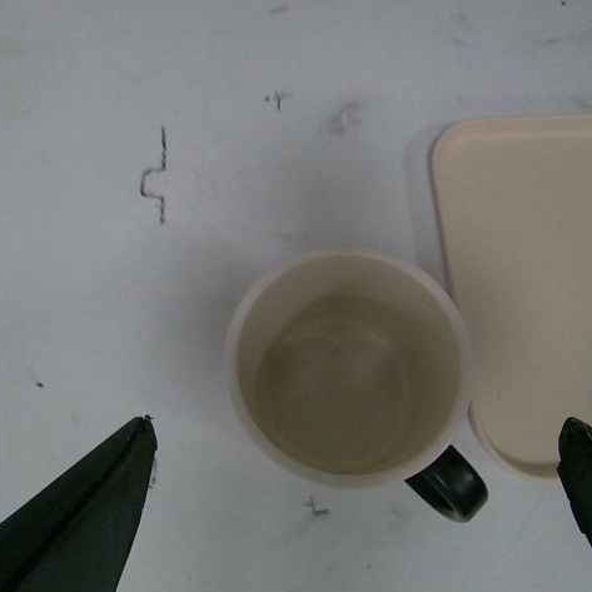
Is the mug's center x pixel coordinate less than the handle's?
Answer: yes
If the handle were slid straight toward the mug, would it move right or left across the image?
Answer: left
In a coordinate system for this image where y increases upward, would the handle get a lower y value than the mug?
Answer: yes
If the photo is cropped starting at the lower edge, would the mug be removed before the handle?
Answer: no
